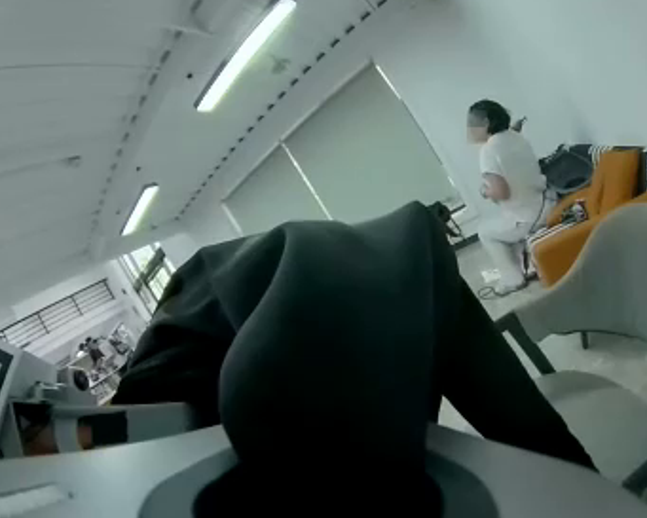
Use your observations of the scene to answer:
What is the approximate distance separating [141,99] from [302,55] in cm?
179.6

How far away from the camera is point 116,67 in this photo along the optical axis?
1603 millimetres

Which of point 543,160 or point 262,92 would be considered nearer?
point 543,160

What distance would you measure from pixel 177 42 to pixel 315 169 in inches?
95.51

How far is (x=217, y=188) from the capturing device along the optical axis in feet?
15.406

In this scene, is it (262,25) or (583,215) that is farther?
(262,25)

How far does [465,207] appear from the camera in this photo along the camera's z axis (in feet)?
9.833

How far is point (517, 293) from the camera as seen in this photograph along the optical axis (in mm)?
1690

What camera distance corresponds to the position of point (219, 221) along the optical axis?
4.987 m

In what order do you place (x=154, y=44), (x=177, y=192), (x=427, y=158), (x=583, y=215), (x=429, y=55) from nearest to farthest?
1. (x=583, y=215)
2. (x=154, y=44)
3. (x=429, y=55)
4. (x=427, y=158)
5. (x=177, y=192)

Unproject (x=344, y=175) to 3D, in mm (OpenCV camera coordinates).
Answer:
(275, -1115, 3749)

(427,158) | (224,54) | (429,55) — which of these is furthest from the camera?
(427,158)

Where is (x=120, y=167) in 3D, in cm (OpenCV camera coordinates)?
(-213.9, -97.3, 262.7)

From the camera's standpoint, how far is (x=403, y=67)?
110.43 inches

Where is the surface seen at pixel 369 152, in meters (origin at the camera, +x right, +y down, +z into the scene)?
(0.567, -1.341, 3.483)

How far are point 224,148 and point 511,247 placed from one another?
3.817 metres

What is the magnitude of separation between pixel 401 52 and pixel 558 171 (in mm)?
2185

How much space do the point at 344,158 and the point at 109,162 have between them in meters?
2.754

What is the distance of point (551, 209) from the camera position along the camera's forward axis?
4.653 ft

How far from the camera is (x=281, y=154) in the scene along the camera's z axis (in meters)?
4.043

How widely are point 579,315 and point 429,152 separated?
3.029 meters

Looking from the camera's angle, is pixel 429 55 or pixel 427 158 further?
pixel 427 158

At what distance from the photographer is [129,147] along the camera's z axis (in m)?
2.423
